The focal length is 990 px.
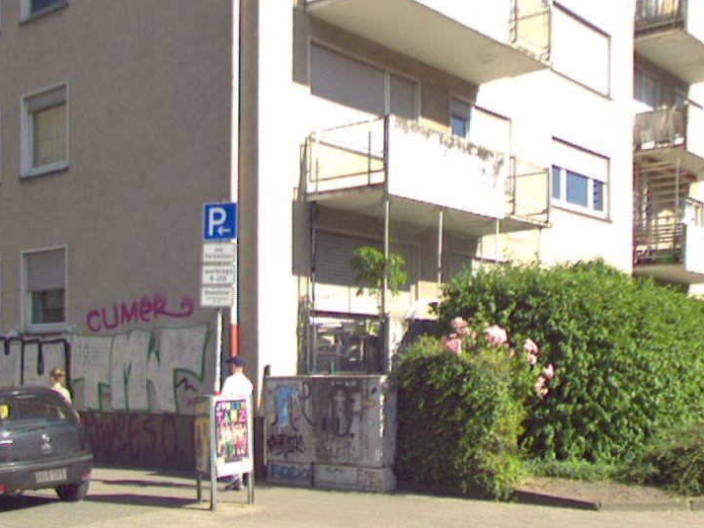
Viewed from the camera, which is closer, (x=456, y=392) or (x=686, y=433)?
(x=456, y=392)

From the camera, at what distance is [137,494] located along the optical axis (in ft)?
40.3

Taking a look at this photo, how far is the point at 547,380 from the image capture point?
38.8 feet

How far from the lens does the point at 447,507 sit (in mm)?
11027

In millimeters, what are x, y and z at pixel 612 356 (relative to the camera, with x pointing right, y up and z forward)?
(3199, -1130, 12495)

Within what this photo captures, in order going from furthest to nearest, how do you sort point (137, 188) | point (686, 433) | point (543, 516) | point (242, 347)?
point (137, 188) > point (242, 347) > point (686, 433) > point (543, 516)

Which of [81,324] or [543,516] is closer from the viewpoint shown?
[543,516]

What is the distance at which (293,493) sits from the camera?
39.7 feet

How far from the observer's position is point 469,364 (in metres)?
11.6

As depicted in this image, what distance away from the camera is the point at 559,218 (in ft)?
70.2

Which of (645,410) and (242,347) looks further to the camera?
(242,347)

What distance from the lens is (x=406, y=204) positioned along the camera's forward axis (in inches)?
596

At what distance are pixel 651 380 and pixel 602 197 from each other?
11404 millimetres

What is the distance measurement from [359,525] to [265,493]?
2620mm

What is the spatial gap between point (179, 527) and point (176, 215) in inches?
246

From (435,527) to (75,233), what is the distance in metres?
9.33

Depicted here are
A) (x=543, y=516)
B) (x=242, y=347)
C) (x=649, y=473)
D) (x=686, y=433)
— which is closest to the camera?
(x=543, y=516)

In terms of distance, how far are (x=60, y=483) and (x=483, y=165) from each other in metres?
8.29

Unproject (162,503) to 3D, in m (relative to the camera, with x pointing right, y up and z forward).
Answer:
(-2.27, -2.78, 11.41)

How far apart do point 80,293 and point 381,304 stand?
503cm

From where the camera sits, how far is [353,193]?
14.2 m

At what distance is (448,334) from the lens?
13.5 metres

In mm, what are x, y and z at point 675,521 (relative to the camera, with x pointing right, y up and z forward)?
(3294, -2567, 10207)
